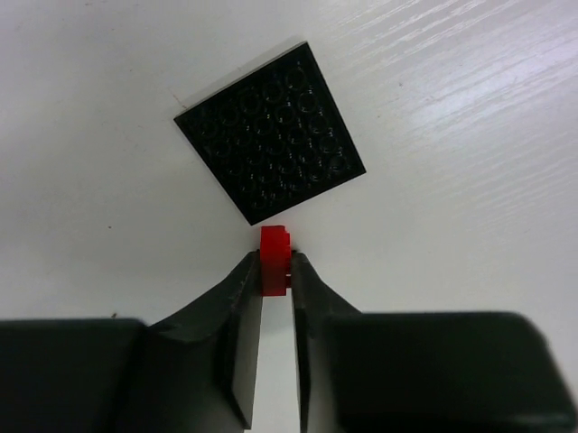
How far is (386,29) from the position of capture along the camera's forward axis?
10.4 cm

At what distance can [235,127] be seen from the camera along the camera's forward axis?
0.383 ft

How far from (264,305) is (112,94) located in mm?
107

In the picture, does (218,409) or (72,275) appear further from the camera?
(72,275)

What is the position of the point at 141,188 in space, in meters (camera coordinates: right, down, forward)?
(-0.055, -0.011, 0.129)

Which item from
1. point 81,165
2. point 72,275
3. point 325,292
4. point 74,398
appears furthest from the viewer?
point 72,275

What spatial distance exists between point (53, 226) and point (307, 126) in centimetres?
10.6

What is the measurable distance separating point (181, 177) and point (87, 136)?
1.30 inches

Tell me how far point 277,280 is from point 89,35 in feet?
0.330

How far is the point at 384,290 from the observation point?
16.4cm

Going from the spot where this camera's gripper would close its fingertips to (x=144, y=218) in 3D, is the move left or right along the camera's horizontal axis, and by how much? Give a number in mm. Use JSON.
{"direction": "left", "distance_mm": 51}

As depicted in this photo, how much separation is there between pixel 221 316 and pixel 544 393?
0.209 ft

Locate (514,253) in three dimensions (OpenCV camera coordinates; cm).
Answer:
(9.8, 1.6, 15.5)

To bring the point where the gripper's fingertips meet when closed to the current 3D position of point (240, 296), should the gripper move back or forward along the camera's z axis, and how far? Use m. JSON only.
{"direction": "back", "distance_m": 0.055}

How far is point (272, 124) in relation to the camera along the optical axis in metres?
0.115

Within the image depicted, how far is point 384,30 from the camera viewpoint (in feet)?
0.342

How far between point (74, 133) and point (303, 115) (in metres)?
0.077

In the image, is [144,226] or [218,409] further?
[144,226]

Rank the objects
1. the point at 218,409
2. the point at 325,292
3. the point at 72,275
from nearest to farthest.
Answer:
the point at 218,409 < the point at 325,292 < the point at 72,275

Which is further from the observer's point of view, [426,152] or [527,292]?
[527,292]

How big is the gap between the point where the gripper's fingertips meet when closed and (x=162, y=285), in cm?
5.3

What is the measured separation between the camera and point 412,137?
4.85 inches

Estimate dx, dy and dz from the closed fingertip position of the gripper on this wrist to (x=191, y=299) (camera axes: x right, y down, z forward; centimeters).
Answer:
(-3.9, 1.9, 1.3)

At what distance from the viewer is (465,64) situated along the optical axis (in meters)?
0.110

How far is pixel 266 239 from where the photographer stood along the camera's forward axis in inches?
5.36

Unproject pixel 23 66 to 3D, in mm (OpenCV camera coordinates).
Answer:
(-81, -45, 105)

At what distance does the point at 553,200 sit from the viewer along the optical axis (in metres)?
0.140
